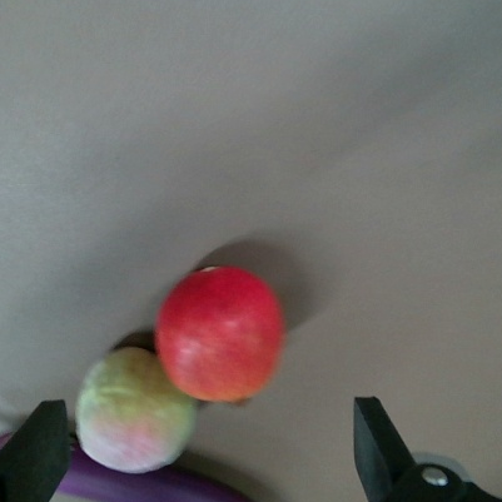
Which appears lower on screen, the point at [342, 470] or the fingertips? the point at [342, 470]
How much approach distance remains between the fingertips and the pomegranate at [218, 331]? approximately 10.5 centimetres
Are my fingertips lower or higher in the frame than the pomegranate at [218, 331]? lower
